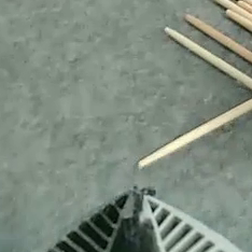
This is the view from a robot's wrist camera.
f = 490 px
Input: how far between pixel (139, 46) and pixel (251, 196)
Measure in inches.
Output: Approx. 5.7 in
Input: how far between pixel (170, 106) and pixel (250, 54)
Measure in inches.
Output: Approx. 2.5 in
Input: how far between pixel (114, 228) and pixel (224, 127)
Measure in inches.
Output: Approx. 7.8 in
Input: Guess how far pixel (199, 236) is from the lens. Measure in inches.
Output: Approx. 4.1 in
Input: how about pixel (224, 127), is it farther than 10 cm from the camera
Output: Yes
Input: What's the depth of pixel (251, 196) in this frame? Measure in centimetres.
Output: Approx. 27.2 cm
